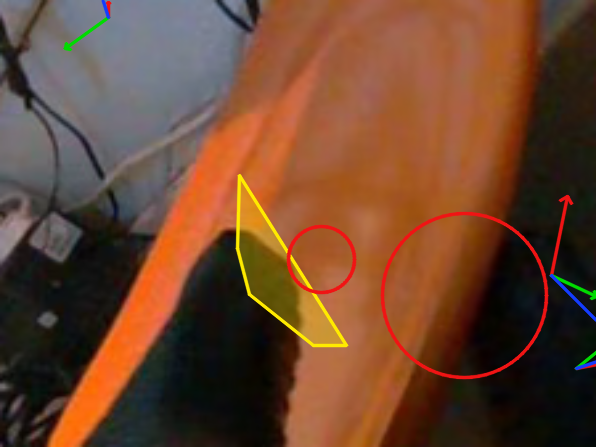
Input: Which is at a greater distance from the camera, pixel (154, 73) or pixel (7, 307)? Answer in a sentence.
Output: Between pixel (154, 73) and pixel (7, 307), the one lying at greater depth is pixel (7, 307).
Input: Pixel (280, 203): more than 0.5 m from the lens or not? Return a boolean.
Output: False
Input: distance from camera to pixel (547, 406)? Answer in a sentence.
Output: From where the picture was taken, pixel (547, 406) is about 0.072 m away.
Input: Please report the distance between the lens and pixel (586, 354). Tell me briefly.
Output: Pixel (586, 354) lies at roughly 0.073 m from the camera.
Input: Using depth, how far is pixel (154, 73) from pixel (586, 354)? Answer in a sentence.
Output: Measured point to point, pixel (154, 73) and pixel (586, 354) are 0.548 m apart.
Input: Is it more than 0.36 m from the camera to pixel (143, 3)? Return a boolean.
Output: True
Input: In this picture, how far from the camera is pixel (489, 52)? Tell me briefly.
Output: Judging by eye, pixel (489, 52) is 0.100 m from the camera.
